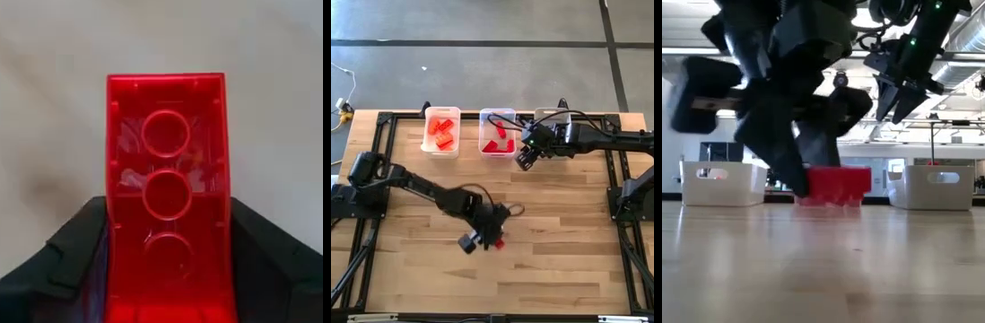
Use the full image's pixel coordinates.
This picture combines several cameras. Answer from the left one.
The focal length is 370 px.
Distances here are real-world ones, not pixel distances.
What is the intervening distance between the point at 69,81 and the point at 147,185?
0.217 ft

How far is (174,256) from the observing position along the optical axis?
0.091m

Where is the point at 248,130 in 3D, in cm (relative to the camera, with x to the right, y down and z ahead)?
(3.1, -1.1, 13.5)

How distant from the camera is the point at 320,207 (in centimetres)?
13.2

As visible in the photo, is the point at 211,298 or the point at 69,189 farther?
the point at 69,189

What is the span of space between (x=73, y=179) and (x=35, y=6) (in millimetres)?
71

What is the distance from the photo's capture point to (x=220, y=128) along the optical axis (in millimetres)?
94

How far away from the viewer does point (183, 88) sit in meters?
0.096

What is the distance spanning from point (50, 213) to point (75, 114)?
3.8cm

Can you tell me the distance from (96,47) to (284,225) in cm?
9.5

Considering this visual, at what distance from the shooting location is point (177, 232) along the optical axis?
9.2cm

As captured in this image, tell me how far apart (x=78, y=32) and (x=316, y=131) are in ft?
0.313

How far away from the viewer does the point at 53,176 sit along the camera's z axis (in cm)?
13.3

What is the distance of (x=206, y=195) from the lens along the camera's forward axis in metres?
0.093

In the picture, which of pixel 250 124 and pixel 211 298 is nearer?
pixel 211 298

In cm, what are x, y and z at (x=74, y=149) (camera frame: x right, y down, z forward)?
(-3.2, -0.4, 13.4)

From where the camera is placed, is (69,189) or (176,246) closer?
(176,246)

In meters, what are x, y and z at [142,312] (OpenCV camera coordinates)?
(-0.005, 0.036, 0.088)

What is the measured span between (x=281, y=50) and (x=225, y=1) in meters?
0.028

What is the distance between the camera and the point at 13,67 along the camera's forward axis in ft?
0.454

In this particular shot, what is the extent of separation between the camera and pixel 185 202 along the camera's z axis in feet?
0.303
